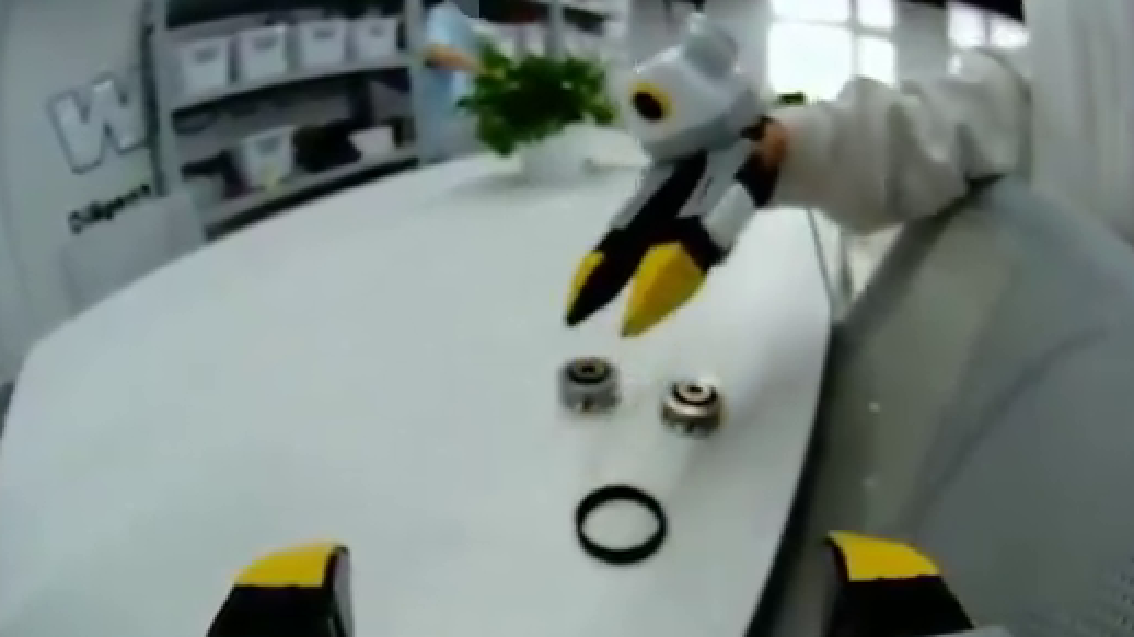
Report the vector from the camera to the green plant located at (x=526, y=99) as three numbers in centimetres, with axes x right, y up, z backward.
(-10.2, 46.2, -84.7)

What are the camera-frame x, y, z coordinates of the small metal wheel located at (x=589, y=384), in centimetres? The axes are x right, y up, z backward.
(0.8, -3.5, -30.4)

